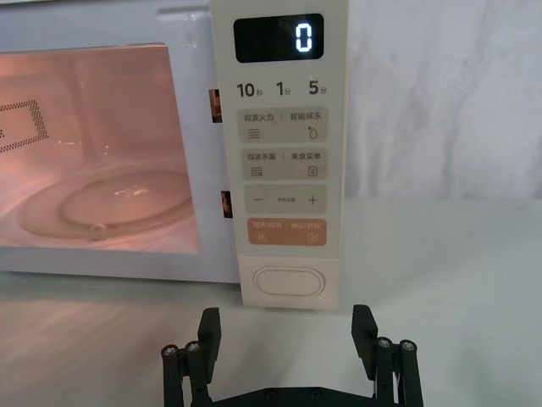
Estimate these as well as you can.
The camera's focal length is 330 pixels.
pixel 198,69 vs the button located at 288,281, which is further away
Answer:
The button located at 288,281
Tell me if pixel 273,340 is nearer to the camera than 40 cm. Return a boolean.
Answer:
True
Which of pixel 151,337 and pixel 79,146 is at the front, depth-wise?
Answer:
Pixel 151,337
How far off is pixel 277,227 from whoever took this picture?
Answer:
24.7 cm
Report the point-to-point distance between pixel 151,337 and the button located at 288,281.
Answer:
12.3 cm
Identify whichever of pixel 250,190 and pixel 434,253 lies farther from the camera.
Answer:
Pixel 434,253
